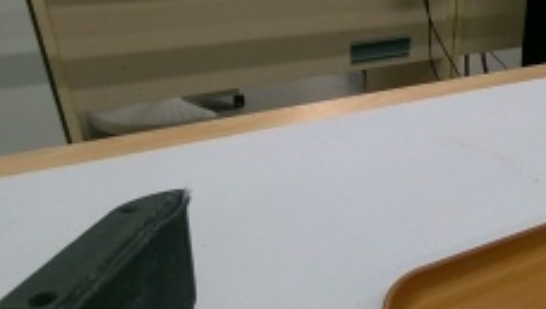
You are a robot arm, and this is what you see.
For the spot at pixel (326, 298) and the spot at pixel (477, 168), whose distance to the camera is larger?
spot at pixel (477, 168)
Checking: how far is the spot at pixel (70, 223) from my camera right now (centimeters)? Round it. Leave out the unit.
31
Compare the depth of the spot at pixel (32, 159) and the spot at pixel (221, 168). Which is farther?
spot at pixel (32, 159)
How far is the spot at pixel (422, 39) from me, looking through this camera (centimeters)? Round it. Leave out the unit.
159
